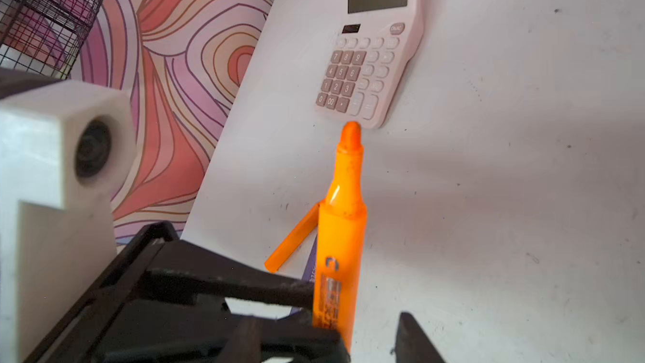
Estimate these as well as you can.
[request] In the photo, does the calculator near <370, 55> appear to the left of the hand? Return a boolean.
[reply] false
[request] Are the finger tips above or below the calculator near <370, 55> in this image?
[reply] below
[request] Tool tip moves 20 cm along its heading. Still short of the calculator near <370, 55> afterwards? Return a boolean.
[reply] true
